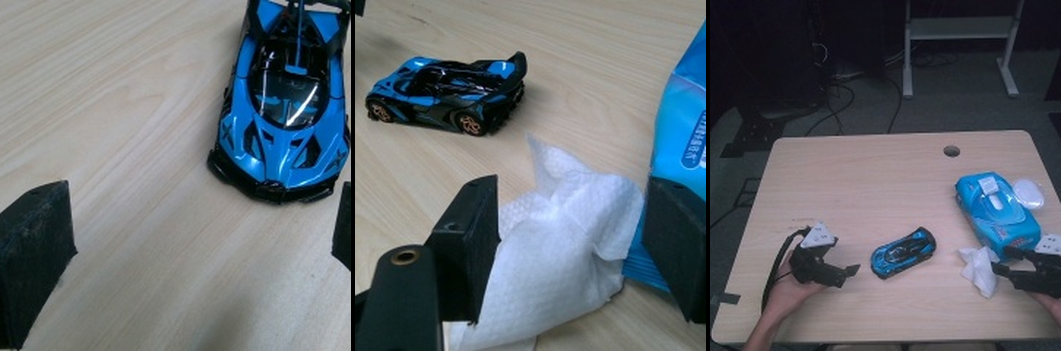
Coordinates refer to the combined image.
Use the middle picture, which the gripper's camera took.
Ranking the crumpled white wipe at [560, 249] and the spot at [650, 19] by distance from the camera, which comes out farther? the spot at [650, 19]
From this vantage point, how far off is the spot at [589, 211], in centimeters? 14.6 cm
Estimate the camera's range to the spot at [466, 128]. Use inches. 9.4 in
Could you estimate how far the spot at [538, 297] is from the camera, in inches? 5.2 in
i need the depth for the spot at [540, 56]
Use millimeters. 310 mm
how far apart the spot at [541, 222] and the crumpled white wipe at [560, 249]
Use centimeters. 2.1 cm
